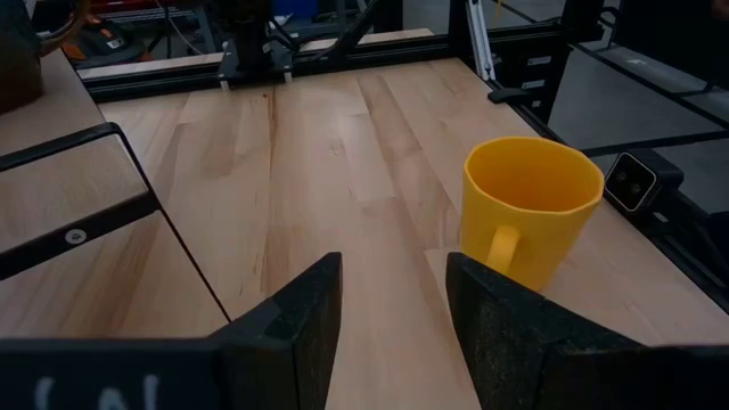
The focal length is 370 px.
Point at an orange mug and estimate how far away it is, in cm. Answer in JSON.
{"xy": [532, 181], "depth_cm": 29.0}
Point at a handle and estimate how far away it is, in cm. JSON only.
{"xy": [505, 243], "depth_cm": 21.9}
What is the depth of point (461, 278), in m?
0.093
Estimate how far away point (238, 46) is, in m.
0.602
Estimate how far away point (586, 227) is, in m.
0.337
